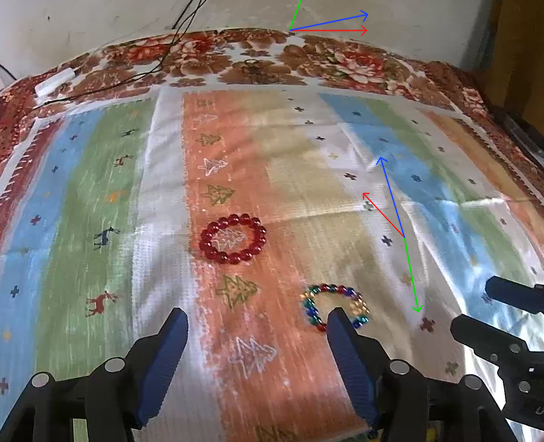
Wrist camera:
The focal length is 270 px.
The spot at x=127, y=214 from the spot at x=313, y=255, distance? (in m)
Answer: 0.228 meters
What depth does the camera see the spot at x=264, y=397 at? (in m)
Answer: 0.188 meters
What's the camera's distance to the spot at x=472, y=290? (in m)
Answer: 0.283 meters
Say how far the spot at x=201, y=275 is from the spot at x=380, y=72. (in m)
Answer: 0.868 meters
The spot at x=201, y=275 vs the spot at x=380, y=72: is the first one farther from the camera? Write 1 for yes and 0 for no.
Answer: 0
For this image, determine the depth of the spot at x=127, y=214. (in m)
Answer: 0.301 meters
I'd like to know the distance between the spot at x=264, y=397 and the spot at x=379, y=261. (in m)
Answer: 0.195 meters
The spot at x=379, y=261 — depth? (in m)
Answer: 0.296 meters
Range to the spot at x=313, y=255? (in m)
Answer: 0.295 meters
